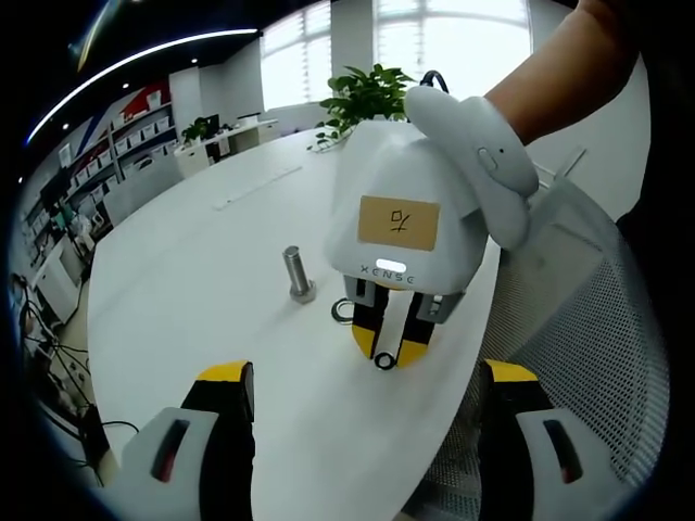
Input: What depth would a depth sensor at the camera report for the washer at [387, 360]?
[A] 10 centimetres
[B] 21 centimetres
Output: [B]
Input: From where this photo was taken, how far away is the spot at pixel [459, 213]?
[A] 7 centimetres
[B] 4 centimetres
[C] 11 centimetres
[D] 19 centimetres
Output: [A]
Input: Determine the additional camera distance of the spot at pixel [383, 107] over the spot at pixel [464, 188].
[A] 40 centimetres
[B] 71 centimetres
Output: [B]
Input: Report the point-to-point distance between the spot at pixel [383, 107] and the washer at [387, 360].
[A] 173 centimetres
[B] 93 centimetres
[C] 321 centimetres
Output: [B]
Input: Does the camera see the spot at pixel [274, 294] at a greater distance than the spot at pixel [506, 207]?
[A] Yes
[B] No
Output: [A]
Input: In the actual world, the spot at pixel [464, 188] is how far from the spot at pixel [313, 302]?
[A] 23 centimetres
[B] 46 centimetres
Output: [A]
